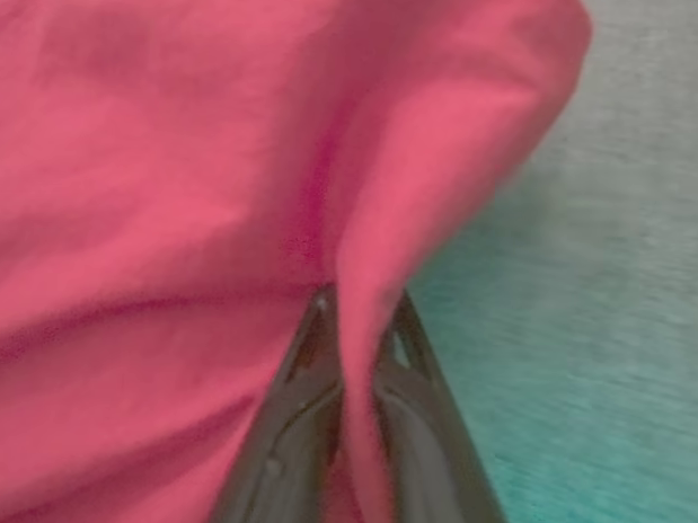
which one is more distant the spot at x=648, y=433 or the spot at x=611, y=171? spot at x=611, y=171
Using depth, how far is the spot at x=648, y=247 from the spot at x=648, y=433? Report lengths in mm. 40
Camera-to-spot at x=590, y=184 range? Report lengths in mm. 128
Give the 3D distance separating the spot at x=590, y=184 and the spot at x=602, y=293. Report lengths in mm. 27
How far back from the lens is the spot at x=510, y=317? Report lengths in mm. 119
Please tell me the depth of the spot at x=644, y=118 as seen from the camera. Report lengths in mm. 134
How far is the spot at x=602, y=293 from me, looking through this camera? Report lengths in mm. 117
